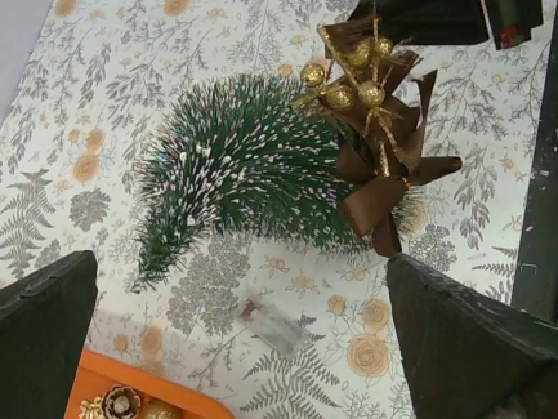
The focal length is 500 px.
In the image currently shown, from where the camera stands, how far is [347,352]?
500 millimetres

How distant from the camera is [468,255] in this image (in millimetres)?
496

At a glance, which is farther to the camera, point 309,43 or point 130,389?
point 309,43

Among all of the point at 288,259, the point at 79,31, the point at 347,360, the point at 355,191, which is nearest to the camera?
the point at 355,191

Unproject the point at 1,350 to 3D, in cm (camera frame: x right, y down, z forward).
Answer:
(-5.1, 2.6, 8.9)

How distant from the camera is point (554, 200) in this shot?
49.6 cm

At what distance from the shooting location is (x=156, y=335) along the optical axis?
55.9 centimetres

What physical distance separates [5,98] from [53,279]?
727 mm

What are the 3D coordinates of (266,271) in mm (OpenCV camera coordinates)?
(-14, 67, 546)

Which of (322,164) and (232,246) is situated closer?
(322,164)

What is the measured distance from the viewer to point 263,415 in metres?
0.504

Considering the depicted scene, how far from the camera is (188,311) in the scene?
0.557 meters

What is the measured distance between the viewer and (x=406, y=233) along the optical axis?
0.517 metres

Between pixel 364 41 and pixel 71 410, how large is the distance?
0.513 meters

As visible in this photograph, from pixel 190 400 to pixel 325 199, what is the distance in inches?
9.67

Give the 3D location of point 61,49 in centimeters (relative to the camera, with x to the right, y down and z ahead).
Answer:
(-32.9, -24.1, 73.1)

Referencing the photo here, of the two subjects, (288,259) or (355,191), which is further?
(288,259)

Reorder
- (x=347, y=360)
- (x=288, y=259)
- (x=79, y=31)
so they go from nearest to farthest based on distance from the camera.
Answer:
1. (x=347, y=360)
2. (x=288, y=259)
3. (x=79, y=31)

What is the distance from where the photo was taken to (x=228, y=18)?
65.9 cm

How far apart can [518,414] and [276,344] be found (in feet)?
1.473

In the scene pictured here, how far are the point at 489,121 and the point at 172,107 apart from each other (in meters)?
0.375

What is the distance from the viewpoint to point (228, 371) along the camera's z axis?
0.526m

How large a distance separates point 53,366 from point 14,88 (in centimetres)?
74.4
